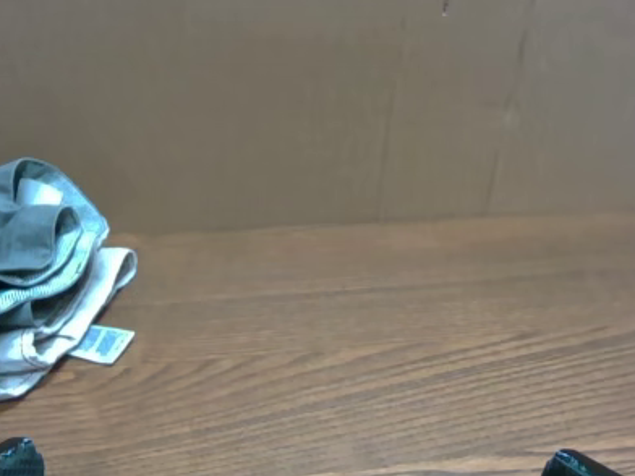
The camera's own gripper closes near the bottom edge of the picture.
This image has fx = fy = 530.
sideways move to the small white tag at (x=104, y=344) (inches) ... left 6
the small white tag at (x=104, y=344) approach depth from the gripper tips (inches) ... 11
